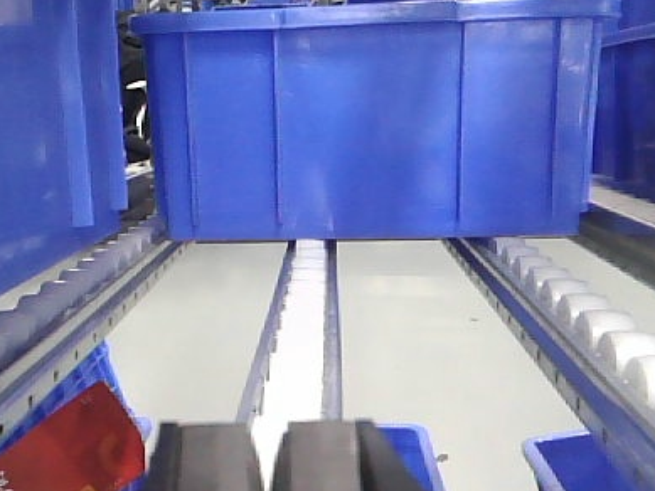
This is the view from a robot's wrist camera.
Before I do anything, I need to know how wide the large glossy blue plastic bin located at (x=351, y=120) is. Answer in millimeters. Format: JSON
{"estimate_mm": 174}
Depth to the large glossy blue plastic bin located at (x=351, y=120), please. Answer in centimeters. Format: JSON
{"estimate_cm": 62.4}
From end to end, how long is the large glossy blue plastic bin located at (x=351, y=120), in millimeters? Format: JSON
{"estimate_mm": 327}
